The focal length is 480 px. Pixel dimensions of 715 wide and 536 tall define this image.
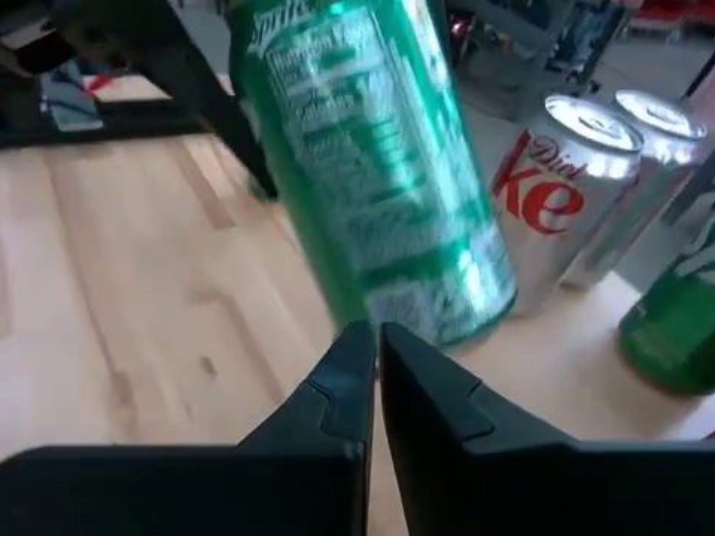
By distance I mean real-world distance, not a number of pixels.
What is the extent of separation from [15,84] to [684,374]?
0.666 meters

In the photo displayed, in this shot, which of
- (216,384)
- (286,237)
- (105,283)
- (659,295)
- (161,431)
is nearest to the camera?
(659,295)

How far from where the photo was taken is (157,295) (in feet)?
1.440

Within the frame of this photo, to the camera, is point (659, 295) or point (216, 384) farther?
point (216, 384)

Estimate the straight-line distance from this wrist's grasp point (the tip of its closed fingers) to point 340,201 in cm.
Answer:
4.5

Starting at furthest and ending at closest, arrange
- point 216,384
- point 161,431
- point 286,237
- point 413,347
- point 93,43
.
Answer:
point 286,237 > point 216,384 > point 161,431 > point 93,43 > point 413,347

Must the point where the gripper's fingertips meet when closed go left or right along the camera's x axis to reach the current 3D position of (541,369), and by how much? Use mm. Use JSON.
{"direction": "right", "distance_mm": 99}

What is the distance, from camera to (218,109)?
14.7 cm

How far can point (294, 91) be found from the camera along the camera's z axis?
4.97 inches

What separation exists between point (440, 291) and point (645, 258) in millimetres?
2519

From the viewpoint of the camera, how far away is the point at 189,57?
0.140 metres

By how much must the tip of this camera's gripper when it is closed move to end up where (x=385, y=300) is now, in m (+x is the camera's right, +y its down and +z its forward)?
(0.001, -0.008, 0.033)

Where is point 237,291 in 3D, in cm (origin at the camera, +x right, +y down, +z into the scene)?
(-11.6, 2.2, 46.5)

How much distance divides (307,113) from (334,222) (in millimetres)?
30

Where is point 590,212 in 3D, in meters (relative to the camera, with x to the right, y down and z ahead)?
(0.119, -0.029, 0.251)

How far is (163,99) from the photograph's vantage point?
66.6cm

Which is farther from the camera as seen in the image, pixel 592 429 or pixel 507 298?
pixel 592 429

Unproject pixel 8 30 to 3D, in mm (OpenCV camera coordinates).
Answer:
(-103, -70, 137)

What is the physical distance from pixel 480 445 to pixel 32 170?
2.021 ft

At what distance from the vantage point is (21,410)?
0.334 metres

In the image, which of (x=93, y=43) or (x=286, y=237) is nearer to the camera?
(x=93, y=43)

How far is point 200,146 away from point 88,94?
0.153m

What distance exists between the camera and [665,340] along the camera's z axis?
10.98 inches

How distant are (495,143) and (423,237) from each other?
2.870 metres

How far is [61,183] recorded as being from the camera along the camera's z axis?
0.520 metres

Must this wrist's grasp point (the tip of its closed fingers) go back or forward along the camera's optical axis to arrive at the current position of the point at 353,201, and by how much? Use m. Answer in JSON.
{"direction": "forward", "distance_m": 0.024}

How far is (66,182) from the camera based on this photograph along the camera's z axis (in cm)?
52.2
